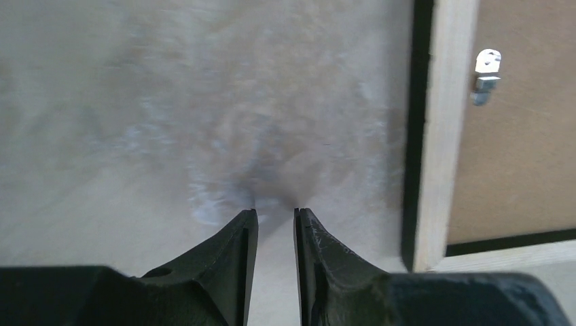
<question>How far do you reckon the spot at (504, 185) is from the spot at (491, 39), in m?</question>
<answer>0.080 meters.</answer>
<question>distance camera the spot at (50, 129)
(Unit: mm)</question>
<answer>132 millimeters.</answer>
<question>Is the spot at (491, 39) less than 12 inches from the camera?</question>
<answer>Yep.</answer>
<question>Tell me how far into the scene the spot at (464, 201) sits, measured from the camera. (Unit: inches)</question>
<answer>6.4 inches.</answer>
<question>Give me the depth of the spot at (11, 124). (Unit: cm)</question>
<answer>13.1 centimeters.</answer>
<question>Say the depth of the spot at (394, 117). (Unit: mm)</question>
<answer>139 millimeters.</answer>
